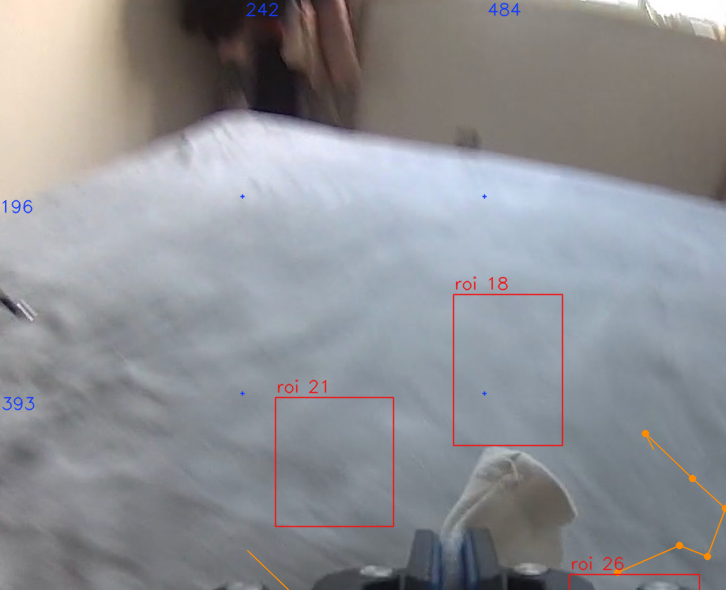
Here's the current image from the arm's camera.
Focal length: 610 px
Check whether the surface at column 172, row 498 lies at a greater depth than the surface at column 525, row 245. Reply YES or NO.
NO

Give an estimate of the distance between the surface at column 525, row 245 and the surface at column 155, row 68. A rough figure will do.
Straight line: 1.8 m.

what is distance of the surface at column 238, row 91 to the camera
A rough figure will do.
I'd estimate 2.3 m.

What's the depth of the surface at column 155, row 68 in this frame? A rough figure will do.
Depth: 2.0 m.

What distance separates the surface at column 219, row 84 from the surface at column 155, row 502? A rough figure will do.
Roughly 2.3 m in a straight line.

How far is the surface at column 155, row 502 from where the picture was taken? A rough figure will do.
The surface at column 155, row 502 sits about 0.3 m away.

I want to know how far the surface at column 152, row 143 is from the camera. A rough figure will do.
About 2.1 m from the camera.

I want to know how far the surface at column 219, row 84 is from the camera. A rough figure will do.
It's roughly 2.4 m from the lens.

